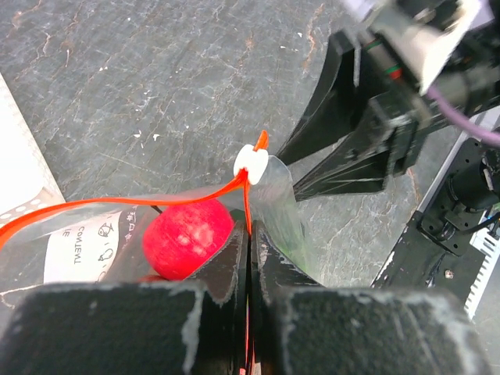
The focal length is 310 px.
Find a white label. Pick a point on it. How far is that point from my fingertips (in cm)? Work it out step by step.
Where the fingertips would meet: pixel (249, 226), depth ≈ 14.9 cm
White label: pixel (80, 254), depth ≈ 35.7 cm
Forward = object depth - fingertip depth = 35.7 - 14.9 = 20.8 cm
Right of the fingertips ≈ -20.3 cm
Down from the fingertips ≈ 6.0 cm
Total distance = sqrt(forward^2 + right^2 + down^2) = sqrt(20.8^2 + (-20.3)^2 + 6.0^2) = 29.7 cm
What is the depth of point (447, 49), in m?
0.15
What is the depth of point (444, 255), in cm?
41.3
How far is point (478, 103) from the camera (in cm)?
19.5
